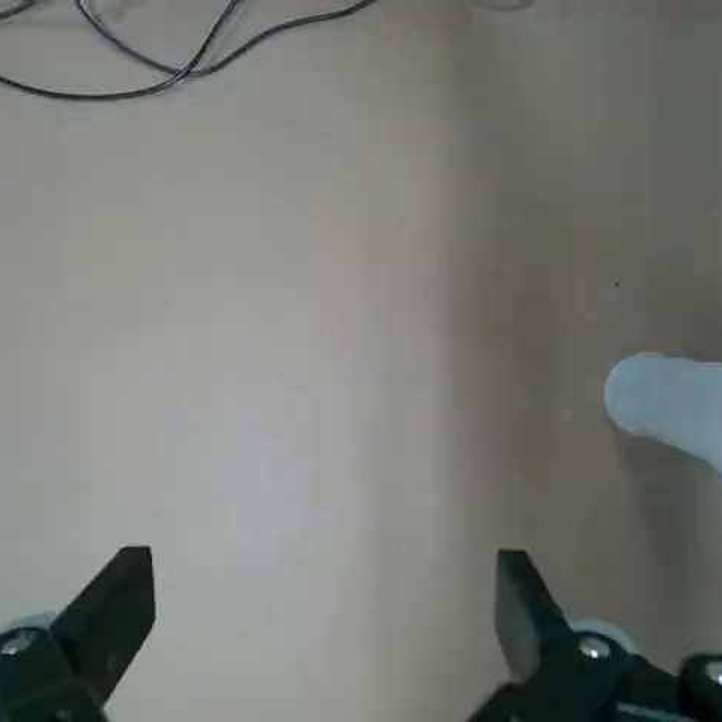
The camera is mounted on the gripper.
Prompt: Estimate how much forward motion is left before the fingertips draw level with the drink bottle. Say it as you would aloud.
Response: twenty-seven centimetres

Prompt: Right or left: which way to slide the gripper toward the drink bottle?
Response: right

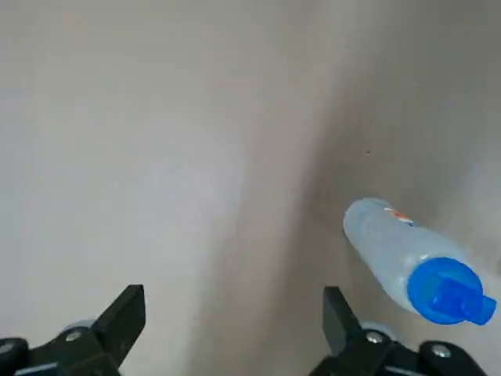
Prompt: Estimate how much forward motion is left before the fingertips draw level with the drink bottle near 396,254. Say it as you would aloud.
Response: seventeen centimetres

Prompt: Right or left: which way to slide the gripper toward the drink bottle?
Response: right

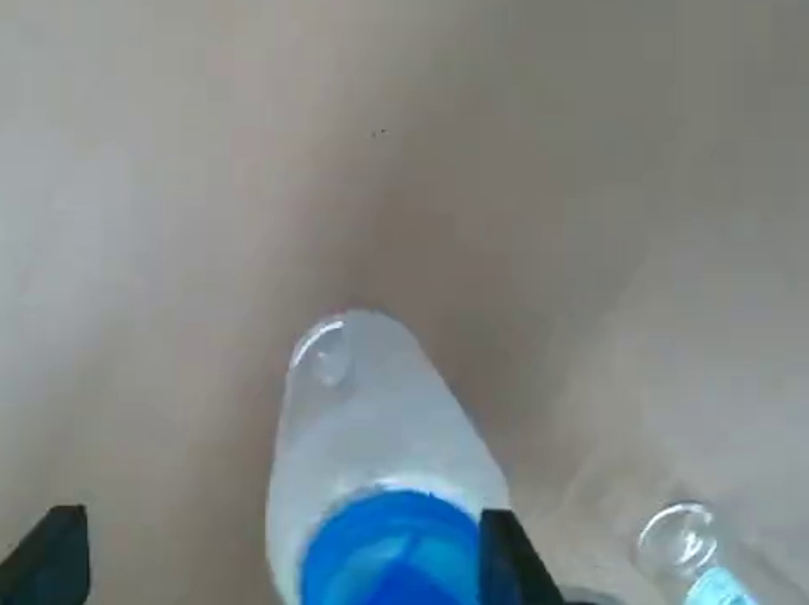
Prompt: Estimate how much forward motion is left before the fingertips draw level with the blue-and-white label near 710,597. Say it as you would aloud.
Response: twenty centimetres

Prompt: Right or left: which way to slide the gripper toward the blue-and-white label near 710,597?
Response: right

